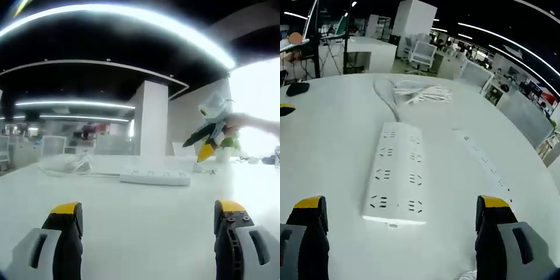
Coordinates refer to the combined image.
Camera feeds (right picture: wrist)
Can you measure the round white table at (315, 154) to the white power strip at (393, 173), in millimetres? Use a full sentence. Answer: The vector from the round white table at (315, 154) to the white power strip at (393, 173) has a length of 160 millimetres.
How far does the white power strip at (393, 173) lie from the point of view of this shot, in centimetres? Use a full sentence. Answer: The white power strip at (393, 173) has a depth from the camera of 20.2 centimetres.
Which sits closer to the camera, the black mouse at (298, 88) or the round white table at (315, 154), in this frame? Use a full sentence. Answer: From the camera's viewpoint, the closer of the black mouse at (298, 88) and the round white table at (315, 154) is the round white table.
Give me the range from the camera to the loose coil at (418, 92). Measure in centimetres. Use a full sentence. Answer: From the viewpoint of this photo, the loose coil at (418, 92) is 40.7 centimetres away.
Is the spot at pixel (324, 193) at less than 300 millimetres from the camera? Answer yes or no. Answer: Yes.
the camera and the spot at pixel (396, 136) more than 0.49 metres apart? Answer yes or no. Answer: No.
